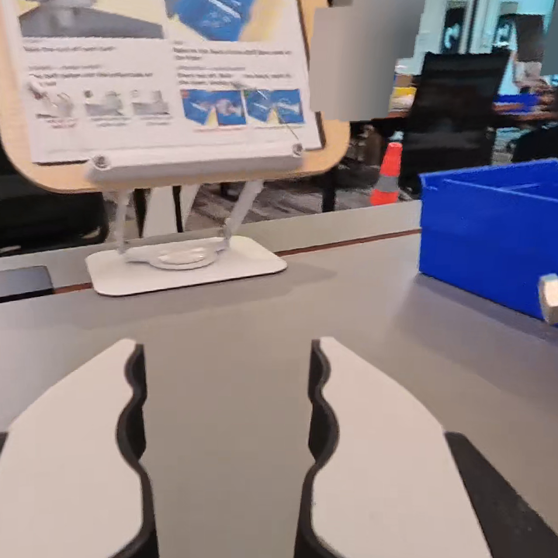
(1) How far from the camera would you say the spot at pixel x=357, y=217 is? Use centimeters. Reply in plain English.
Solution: The depth of the spot at pixel x=357, y=217 is 81.9cm.
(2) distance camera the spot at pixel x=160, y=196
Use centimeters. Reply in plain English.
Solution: The estimated depth of the spot at pixel x=160, y=196 from the camera is 242.2cm.
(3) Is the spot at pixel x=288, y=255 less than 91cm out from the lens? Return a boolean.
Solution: true
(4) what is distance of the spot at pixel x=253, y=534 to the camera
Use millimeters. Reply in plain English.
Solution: In this image, the depth of the spot at pixel x=253, y=534 is roughly 206mm.
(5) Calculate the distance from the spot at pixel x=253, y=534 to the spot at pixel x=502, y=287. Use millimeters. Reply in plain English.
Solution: Between the spot at pixel x=253, y=534 and the spot at pixel x=502, y=287, the distance is 362mm.
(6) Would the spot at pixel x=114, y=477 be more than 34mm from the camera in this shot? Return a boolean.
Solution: true
